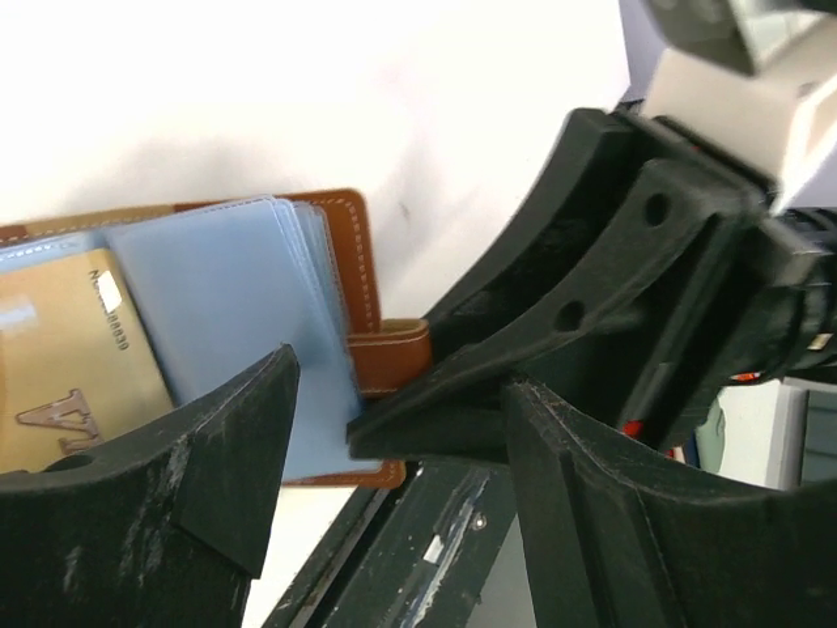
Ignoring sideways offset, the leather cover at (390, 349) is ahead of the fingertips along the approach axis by 1.4cm.
